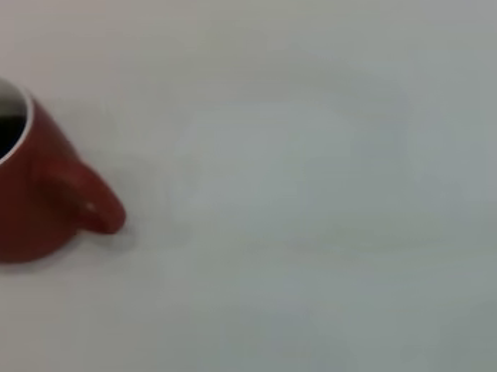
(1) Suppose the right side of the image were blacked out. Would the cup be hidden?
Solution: no
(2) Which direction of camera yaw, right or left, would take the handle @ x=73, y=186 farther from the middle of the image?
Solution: right
